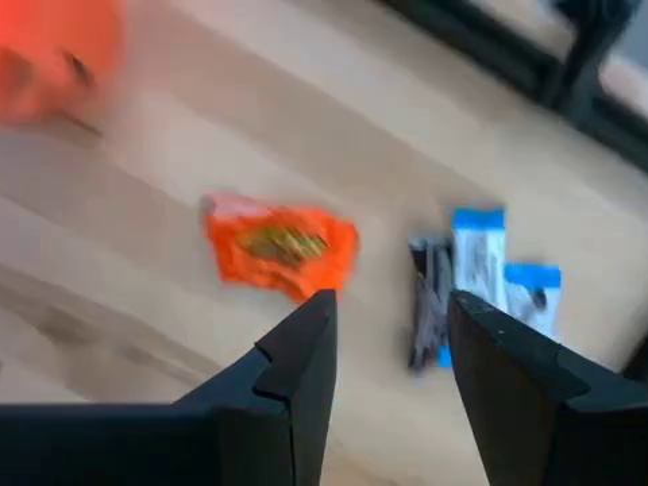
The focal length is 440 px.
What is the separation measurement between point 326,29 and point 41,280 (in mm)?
206

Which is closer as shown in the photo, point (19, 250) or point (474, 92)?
point (474, 92)

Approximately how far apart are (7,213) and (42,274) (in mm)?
36

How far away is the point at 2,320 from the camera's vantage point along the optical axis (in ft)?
0.849

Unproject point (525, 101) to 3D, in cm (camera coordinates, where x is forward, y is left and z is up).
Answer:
(22.5, -10.8, 7.6)

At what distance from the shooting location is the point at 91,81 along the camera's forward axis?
9.12 inches

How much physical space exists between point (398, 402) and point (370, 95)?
0.584ft

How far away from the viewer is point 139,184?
0.793 ft

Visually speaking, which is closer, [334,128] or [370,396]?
[334,128]

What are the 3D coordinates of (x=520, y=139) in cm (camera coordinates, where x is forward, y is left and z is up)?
(22.9, -10.7, 5.6)

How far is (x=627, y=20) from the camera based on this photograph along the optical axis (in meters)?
0.181

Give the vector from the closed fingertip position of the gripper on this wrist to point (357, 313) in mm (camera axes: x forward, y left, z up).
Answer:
(144, 0, -23)

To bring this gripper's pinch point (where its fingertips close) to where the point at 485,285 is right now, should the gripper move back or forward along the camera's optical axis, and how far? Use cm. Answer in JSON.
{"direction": "forward", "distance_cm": 12.2}

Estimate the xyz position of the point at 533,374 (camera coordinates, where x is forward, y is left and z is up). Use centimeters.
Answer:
(6.2, -3.1, -1.9)

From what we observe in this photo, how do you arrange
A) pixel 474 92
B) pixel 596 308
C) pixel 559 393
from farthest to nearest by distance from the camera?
pixel 596 308 → pixel 474 92 → pixel 559 393

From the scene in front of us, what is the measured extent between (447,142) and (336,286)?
0.098 metres

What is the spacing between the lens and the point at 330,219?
0.230 m

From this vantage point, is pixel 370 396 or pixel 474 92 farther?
pixel 370 396

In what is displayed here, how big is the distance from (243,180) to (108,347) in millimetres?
124

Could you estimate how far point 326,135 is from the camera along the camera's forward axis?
23.3cm

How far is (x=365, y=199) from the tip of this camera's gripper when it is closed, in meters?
0.137

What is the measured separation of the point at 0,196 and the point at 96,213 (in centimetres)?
5.0

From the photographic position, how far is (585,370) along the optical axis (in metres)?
0.062

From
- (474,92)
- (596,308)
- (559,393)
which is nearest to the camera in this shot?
(559,393)

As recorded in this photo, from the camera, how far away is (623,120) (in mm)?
208

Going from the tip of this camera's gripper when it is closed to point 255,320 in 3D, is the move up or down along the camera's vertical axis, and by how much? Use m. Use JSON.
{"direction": "down", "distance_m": 0.026}

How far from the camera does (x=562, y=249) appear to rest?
0.785 feet
